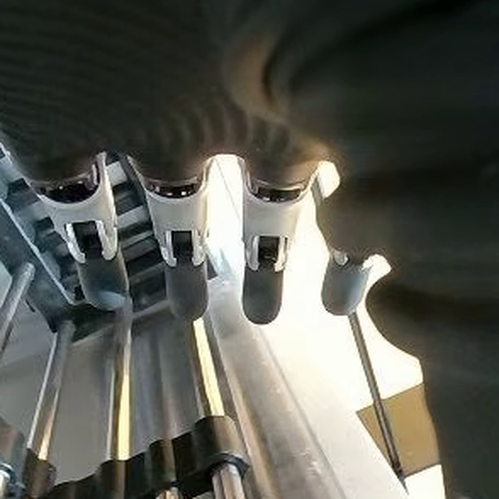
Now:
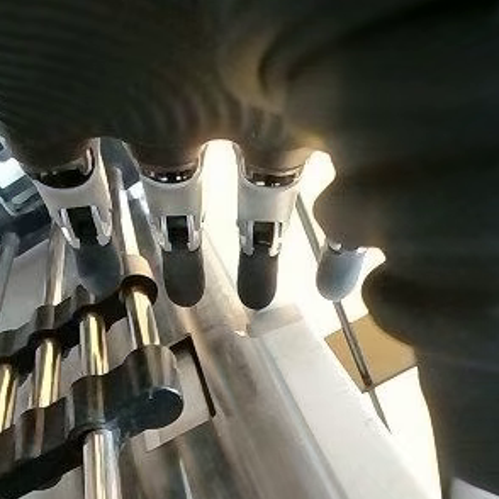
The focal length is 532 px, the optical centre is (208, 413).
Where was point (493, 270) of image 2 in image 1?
on the gripper
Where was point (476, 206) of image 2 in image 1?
on the gripper
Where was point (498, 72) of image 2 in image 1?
on the gripper
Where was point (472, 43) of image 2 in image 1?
on the gripper
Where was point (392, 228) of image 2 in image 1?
on the gripper
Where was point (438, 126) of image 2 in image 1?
on the gripper
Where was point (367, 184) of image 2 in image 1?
on the gripper
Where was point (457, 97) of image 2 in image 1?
on the gripper
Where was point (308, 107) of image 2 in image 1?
on the gripper
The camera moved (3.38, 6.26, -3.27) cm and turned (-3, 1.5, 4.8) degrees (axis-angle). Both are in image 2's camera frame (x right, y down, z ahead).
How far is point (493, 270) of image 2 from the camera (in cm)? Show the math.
In image 1: it moves with the camera, so can't triangulate
Depth by eye ≈ 5.5 cm
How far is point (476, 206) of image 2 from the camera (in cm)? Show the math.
In image 1: it moves with the camera, so can't triangulate
Depth by eye ≈ 5.3 cm
